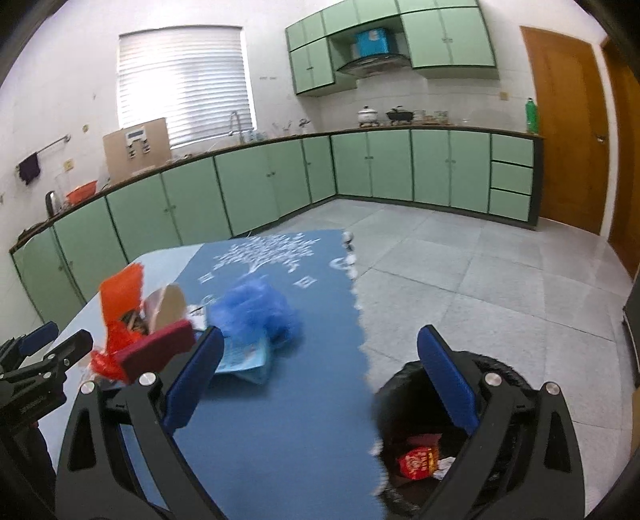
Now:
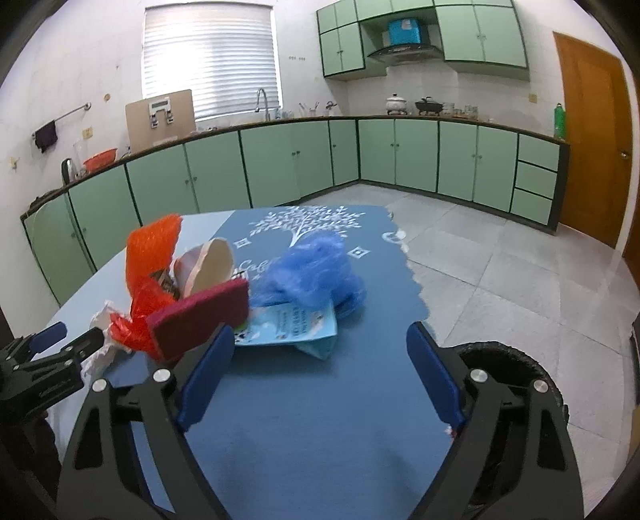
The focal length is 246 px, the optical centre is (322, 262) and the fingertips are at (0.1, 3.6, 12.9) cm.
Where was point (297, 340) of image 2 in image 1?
[233, 370]
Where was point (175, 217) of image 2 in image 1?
[136, 266]
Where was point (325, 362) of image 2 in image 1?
[263, 387]
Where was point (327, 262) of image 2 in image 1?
[251, 303]
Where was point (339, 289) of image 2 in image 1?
[268, 324]
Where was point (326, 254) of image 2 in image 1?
[251, 297]
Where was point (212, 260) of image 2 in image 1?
[167, 303]
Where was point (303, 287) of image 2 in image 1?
[234, 325]
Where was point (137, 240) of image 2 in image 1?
[107, 288]
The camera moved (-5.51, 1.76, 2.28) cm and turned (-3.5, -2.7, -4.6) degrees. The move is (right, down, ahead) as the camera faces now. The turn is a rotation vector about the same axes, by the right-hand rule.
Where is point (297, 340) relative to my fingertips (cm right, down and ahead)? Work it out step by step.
In image 1: (233, 370)
Lens distortion: too large to triangulate
Depth by eye ≈ 16.8 cm
Right of the camera ≈ -1.7 cm
Down from the camera ≈ 5.6 cm
From the fingertips = (right, down, depth) − fingertips = (-1.7, 5.6, 16.8) − (0.1, 3.6, 12.9) = (-1.8, 2.0, 3.9) cm
Between the fingers? no
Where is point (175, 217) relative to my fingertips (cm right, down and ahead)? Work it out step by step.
In image 1: (136, 266)
Lens distortion: too large to triangulate
Depth by eye ≈ 20.6 cm
Right of the camera ≈ -14.4 cm
Down from the camera ≈ -4.4 cm
From the fingertips = (right, down, depth) − fingertips = (-14.4, -4.4, 20.6) − (0.1, 3.6, 12.9) = (-14.5, -8.0, 7.7) cm
Between the fingers? no
